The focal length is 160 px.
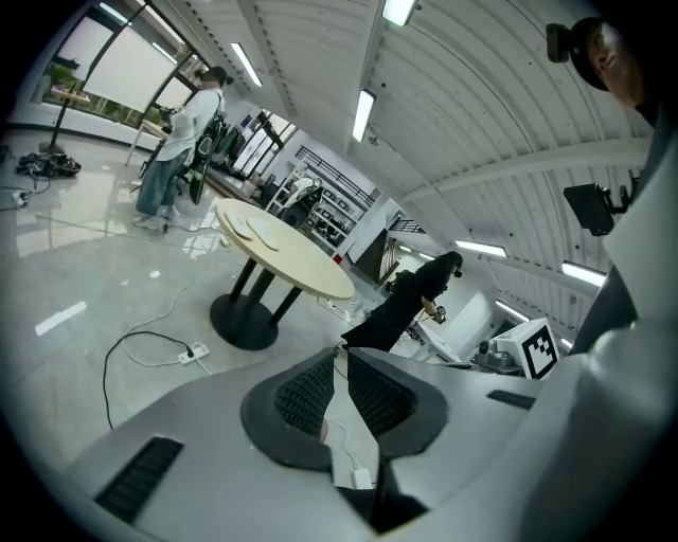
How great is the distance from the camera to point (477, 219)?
250.2 centimetres

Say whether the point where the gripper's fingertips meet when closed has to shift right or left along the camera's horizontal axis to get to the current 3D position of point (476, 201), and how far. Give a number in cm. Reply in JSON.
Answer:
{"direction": "right", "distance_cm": 230.6}

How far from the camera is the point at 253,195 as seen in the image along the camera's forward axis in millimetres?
3430

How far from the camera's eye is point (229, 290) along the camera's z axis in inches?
49.98

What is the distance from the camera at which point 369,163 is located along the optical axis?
3.739m

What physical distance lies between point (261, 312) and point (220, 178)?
4.248 metres

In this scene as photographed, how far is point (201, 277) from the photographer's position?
112.9cm

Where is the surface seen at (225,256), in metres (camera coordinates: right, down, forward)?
(-1.299, -0.146, 1.608)

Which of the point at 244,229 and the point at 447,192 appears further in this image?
the point at 447,192

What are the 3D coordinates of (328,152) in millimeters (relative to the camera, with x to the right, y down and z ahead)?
(-603, -6616, 7960)

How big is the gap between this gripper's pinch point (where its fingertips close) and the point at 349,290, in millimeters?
854

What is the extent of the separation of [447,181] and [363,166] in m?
2.356

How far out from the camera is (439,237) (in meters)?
4.355

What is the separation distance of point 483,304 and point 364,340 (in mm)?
5035

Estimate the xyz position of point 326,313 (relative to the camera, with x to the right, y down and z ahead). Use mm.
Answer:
(-172, 599, 2126)

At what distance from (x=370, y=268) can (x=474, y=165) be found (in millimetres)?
5856

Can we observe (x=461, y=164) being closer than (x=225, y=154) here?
Yes

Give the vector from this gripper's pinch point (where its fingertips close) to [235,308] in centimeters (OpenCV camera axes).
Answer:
(-84.4, 26.2, 104.1)

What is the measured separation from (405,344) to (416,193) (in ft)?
11.260

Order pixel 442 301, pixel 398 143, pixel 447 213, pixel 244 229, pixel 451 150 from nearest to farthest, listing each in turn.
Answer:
1. pixel 244 229
2. pixel 451 150
3. pixel 398 143
4. pixel 447 213
5. pixel 442 301

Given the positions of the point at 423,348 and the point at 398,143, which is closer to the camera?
the point at 423,348

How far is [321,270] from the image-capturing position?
91.8 cm

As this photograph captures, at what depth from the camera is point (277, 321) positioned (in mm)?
1282

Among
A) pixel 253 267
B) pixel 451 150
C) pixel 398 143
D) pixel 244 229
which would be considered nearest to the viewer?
pixel 244 229

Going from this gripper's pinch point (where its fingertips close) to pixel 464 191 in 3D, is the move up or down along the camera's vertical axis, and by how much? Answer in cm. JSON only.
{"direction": "up", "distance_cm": 138.1}

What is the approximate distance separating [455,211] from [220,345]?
4.039m

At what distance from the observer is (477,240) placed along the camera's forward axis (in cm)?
292.4
